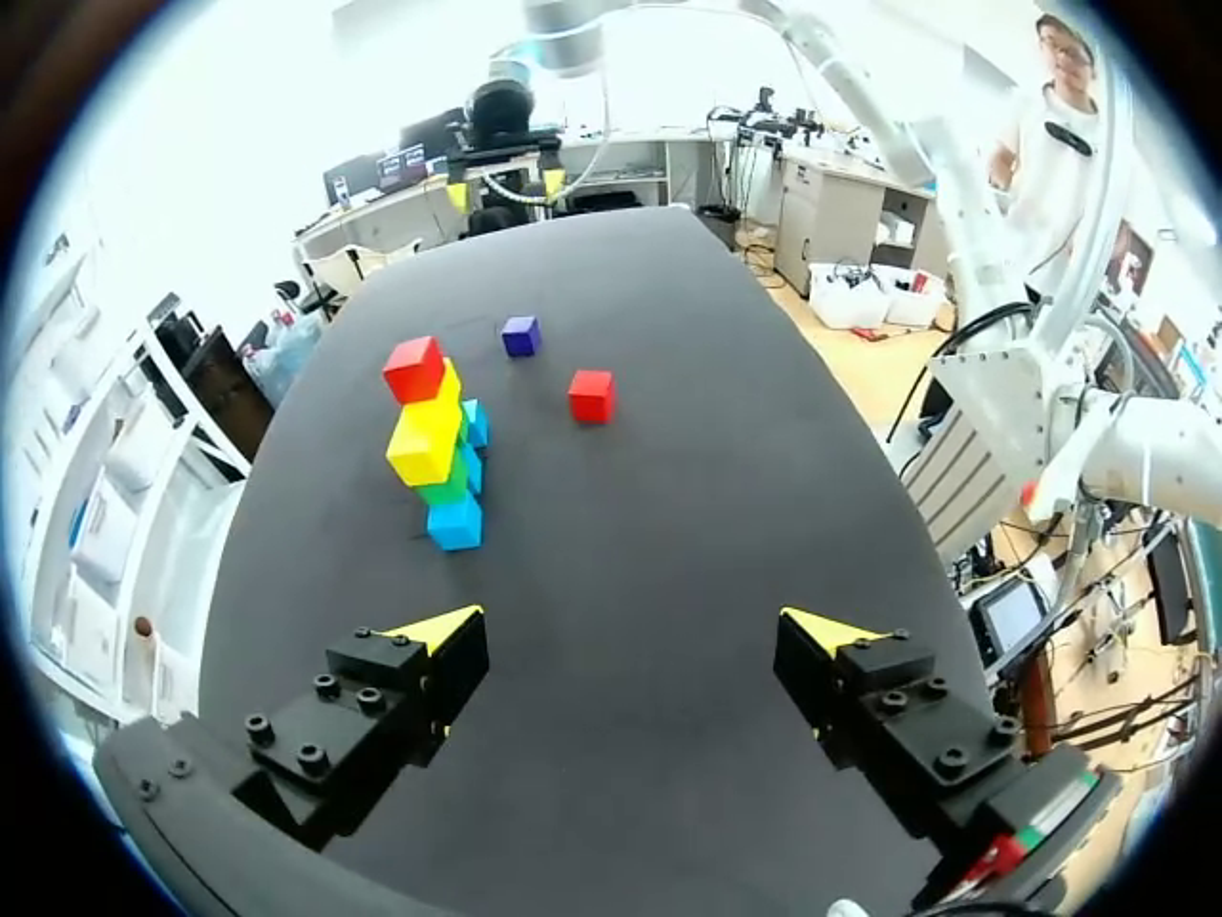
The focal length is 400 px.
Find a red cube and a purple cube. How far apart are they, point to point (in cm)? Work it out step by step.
Red cube: at (592, 392), depth ≈ 31.9 cm
Purple cube: at (520, 333), depth ≈ 38.0 cm
Difference in the image plane ≈ 11.0 cm
Depth difference = 38.0 - 31.9 = 6.1 cm
Distance = √(difference in the image plane² + depth difference²) = √(11.0² + 6.1²) = 12.6 cm
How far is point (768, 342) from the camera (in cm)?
39.8
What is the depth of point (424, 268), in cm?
60.6
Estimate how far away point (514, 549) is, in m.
0.270
